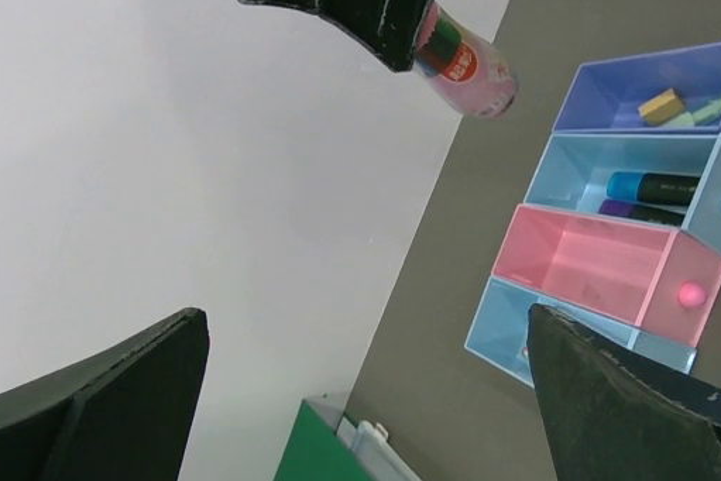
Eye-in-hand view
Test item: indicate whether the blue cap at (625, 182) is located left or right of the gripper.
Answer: Pretty sure it's right.
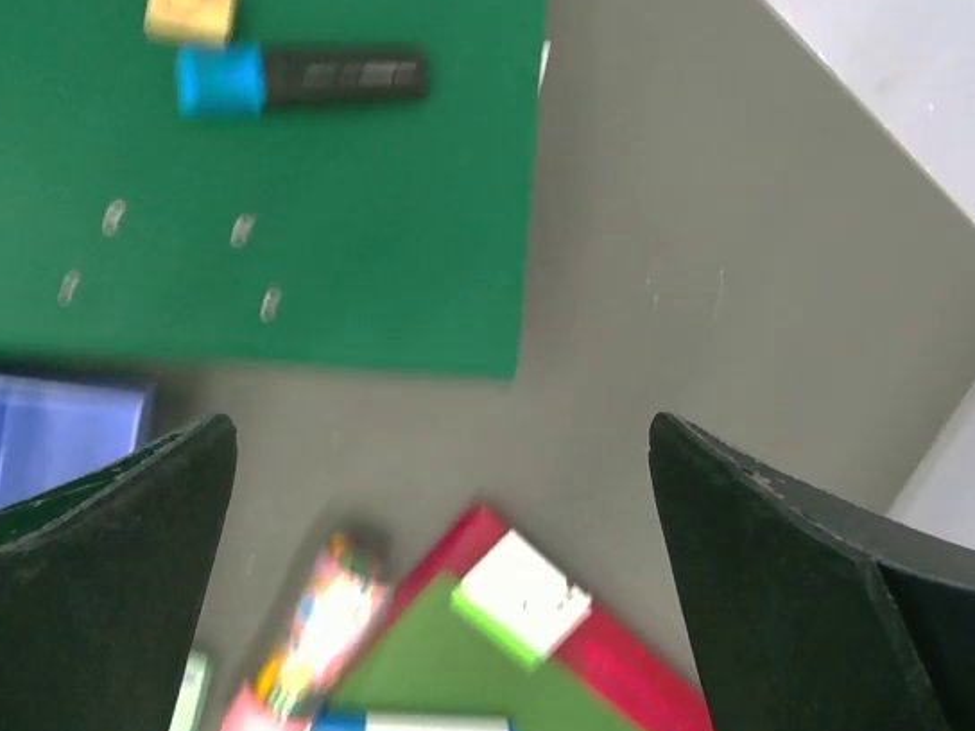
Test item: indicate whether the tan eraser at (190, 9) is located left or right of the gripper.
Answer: Pretty sure it's left.
